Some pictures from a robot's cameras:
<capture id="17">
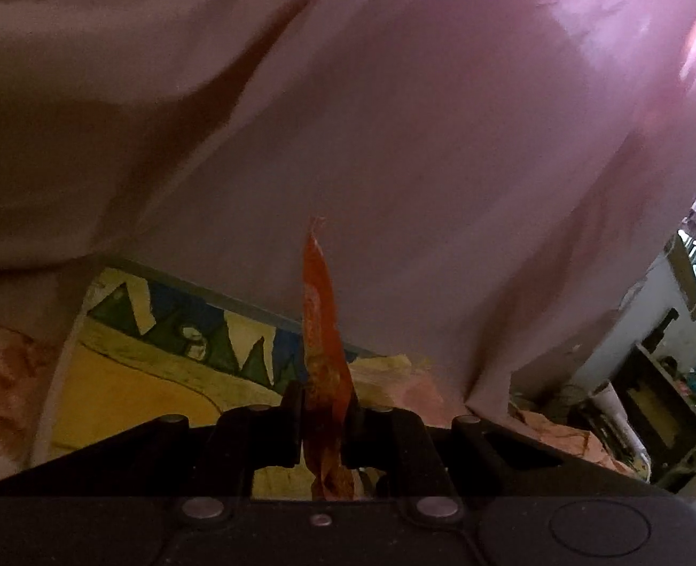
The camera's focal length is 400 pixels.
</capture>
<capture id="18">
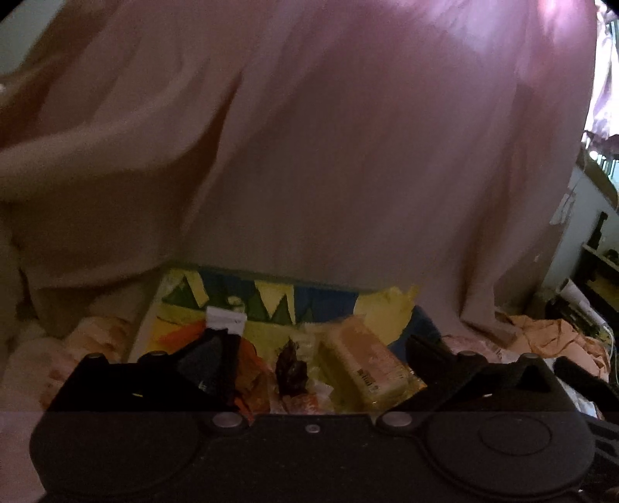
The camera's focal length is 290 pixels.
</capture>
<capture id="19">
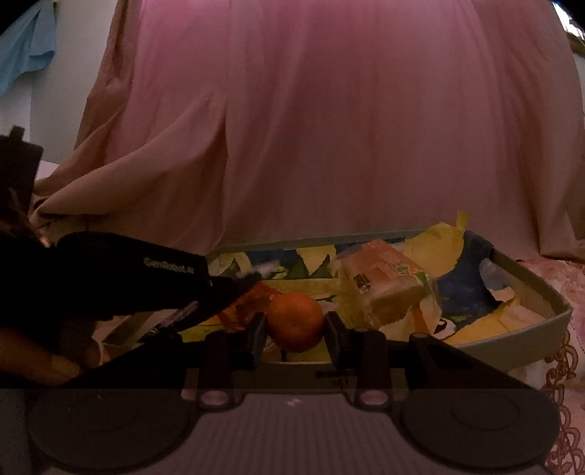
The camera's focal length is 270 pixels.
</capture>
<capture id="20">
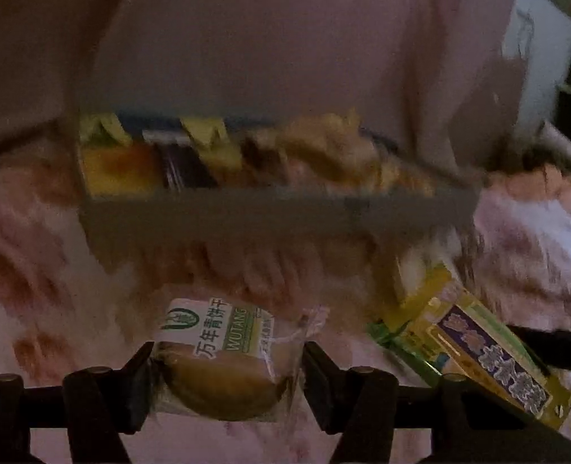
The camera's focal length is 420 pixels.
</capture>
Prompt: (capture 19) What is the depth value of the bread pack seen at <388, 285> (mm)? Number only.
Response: 169

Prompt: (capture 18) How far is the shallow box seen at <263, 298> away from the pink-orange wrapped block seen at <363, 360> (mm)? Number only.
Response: 170

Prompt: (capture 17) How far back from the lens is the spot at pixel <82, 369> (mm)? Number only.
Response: 224

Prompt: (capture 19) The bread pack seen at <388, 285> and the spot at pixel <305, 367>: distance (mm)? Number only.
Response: 77

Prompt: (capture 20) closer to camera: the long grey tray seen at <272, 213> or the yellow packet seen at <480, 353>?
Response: yellow packet

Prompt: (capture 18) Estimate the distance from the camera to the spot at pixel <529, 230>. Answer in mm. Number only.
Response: 514

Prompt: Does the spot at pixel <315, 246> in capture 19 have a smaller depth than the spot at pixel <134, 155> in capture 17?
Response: no

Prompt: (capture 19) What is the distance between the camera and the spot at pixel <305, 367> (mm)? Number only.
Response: 132

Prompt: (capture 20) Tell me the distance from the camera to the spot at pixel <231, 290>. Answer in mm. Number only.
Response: 308

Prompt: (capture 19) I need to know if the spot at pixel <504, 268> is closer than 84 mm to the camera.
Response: no

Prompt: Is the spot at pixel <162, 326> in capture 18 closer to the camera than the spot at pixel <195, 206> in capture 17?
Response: yes

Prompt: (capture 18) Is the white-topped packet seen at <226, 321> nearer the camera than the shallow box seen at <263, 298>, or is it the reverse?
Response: white-topped packet

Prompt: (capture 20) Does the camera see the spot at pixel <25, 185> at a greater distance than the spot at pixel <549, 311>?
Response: no

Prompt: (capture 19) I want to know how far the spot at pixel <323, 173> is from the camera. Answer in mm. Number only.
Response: 421

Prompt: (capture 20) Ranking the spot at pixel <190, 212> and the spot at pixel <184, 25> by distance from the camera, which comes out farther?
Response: spot at pixel <184, 25>

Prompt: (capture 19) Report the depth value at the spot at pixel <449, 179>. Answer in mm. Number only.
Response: 378

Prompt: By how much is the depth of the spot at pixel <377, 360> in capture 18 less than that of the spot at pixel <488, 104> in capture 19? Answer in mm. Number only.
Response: 75

